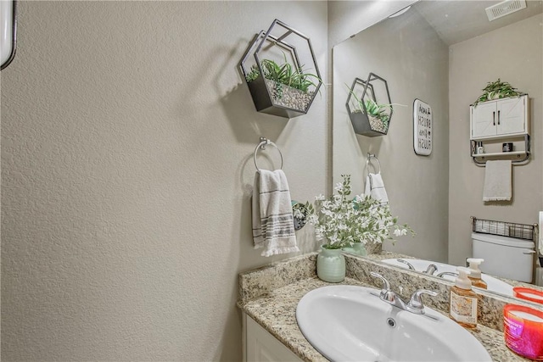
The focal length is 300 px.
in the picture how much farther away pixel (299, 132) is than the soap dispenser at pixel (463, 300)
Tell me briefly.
13.7 inches, approximately.
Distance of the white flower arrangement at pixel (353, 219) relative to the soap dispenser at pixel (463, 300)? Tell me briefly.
Roughly 16.0 inches.
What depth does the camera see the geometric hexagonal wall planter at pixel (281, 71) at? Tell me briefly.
About 39.3 inches.
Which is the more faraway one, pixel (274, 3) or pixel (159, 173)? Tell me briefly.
Probably pixel (274, 3).
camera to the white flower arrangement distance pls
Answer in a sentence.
Its depth is about 43.7 inches.
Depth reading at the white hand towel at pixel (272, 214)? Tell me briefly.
Somewhere near 39.4 inches.
